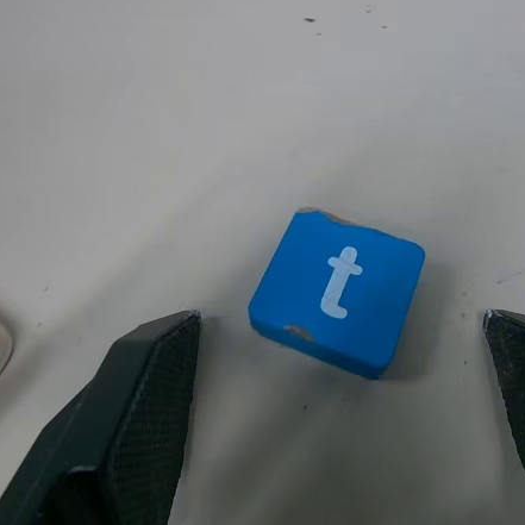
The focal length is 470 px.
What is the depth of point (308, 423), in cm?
9.5
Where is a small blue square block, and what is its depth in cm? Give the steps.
Location: (332, 297)
Endpoints: (270, 264), (405, 316)
Span in the image = √((405 - 270)² + (316 - 264)²) = 145 px
Physical span ≈ 3.0 cm
Distance = focal length × physical span / span in the image = 470 × 3.0 / 145 = 9.7 cm
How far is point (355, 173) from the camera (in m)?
0.125
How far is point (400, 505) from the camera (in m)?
0.088
